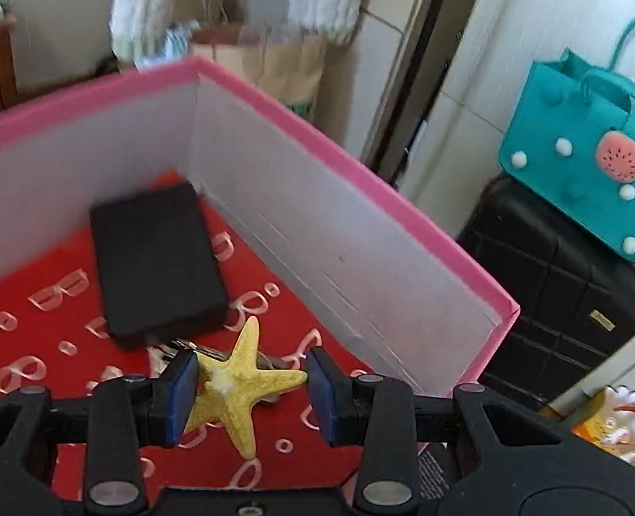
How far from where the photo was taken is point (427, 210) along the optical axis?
1.09m

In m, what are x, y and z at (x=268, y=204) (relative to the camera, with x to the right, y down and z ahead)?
(-0.027, -0.029, 0.250)

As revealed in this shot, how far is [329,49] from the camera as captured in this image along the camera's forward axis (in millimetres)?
1171

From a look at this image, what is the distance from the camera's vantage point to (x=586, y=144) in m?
0.60

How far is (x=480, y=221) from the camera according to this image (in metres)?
0.73

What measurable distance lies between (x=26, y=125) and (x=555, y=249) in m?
0.71

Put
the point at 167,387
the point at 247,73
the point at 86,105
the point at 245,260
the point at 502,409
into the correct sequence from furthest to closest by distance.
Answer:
1. the point at 247,73
2. the point at 245,260
3. the point at 86,105
4. the point at 167,387
5. the point at 502,409

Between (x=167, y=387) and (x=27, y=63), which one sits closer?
(x=167, y=387)

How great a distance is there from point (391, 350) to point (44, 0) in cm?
144.6

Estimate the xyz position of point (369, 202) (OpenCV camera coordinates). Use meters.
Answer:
(0.024, -0.025, 0.205)

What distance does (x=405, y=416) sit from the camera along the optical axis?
0.09 meters

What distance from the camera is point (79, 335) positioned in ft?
0.70

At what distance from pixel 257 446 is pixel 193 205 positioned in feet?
0.44

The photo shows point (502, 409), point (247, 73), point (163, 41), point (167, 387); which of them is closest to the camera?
point (502, 409)

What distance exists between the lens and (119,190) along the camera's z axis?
0.25m

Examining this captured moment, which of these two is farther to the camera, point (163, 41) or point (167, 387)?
point (163, 41)

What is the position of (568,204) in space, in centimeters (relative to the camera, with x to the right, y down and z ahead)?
(41.0, -8.4, 66.9)

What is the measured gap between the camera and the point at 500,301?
17.7 cm

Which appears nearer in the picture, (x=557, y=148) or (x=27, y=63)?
(x=557, y=148)

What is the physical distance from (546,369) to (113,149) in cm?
81.3

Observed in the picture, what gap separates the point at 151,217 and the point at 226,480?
5.66 inches

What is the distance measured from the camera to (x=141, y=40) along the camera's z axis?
80.9 cm

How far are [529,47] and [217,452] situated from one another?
0.85 metres
